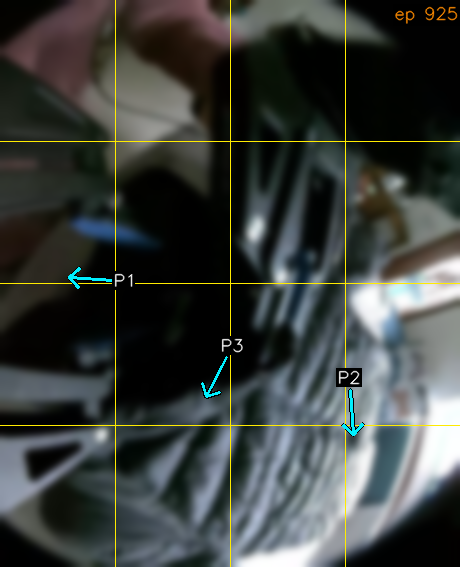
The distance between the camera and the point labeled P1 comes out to 12.1 centimetres.
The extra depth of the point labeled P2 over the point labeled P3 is 14.5 centimetres.
